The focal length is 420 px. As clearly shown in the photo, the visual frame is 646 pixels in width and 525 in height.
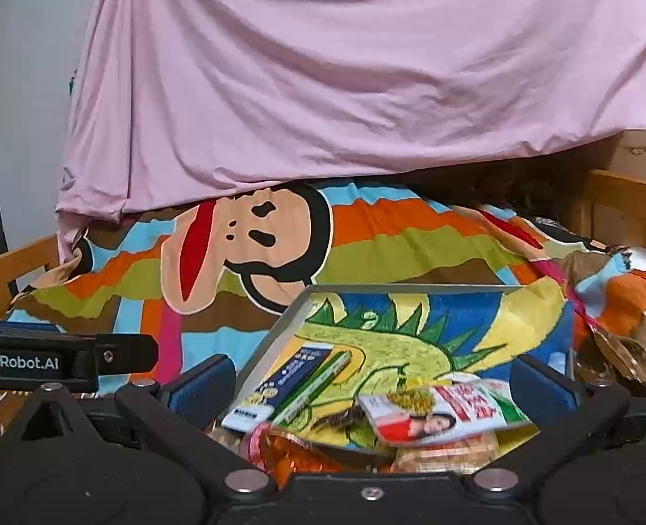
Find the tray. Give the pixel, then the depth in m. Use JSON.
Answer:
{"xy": [283, 324], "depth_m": 0.565}

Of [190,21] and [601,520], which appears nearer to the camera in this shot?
[601,520]

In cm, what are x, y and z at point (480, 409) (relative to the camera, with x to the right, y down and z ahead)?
(13.0, 12.5, 32.4)

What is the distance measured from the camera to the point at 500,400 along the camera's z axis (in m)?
0.336

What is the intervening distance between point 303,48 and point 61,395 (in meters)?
0.793

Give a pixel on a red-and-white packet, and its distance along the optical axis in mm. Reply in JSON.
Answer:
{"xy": [447, 412], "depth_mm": 325}

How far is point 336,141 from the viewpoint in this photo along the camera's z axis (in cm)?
73.4

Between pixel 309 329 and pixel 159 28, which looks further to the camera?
pixel 159 28

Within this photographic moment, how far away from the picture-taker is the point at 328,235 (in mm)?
676

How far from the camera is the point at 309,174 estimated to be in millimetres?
750

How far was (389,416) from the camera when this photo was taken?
32.5 cm

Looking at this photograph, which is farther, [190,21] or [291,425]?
[190,21]

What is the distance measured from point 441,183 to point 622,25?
468mm

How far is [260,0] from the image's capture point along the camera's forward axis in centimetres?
78.8

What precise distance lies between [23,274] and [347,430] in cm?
75.9

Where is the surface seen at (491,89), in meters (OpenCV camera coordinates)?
(0.268, -0.282, 0.609)

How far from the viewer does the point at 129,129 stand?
932 millimetres

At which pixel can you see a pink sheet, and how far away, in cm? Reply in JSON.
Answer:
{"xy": [368, 63], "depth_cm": 68.4}

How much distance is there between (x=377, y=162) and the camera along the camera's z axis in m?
0.714

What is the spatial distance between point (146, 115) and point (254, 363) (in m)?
0.726
